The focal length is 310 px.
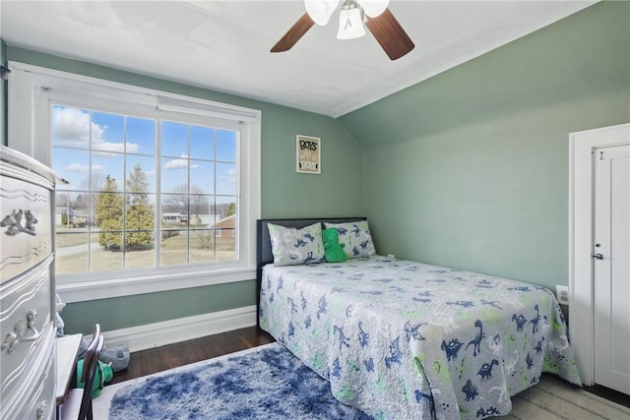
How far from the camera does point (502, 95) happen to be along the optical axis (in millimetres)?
2434

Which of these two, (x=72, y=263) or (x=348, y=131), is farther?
(x=348, y=131)

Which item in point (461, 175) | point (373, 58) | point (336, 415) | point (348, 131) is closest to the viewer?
point (336, 415)

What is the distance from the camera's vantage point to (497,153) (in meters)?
2.64

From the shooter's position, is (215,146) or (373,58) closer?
(373,58)

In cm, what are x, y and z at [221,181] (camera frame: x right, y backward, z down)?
(-97, -320, -30)

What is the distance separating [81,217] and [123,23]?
1559 mm

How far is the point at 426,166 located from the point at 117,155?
9.81 feet

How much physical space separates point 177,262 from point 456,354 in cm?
249

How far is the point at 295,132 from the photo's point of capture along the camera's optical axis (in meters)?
3.57

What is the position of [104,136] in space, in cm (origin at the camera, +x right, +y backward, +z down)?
(-181, -263, -63)

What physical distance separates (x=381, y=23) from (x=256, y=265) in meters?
2.51

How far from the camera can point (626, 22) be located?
5.60 feet

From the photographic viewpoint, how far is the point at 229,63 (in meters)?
2.50

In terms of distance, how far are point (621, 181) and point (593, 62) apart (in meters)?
0.78

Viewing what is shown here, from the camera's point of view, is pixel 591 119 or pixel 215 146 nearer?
pixel 591 119

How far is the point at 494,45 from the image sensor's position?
2.20m

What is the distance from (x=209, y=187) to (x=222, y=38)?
145cm

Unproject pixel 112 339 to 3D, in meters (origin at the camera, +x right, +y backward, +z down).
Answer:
(-1.70, -2.56, 1.09)

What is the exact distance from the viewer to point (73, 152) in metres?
2.50

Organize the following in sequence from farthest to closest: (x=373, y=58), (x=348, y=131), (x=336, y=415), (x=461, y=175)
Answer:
(x=348, y=131) > (x=461, y=175) > (x=373, y=58) > (x=336, y=415)

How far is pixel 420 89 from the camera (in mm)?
2861

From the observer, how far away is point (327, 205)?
3.80 meters
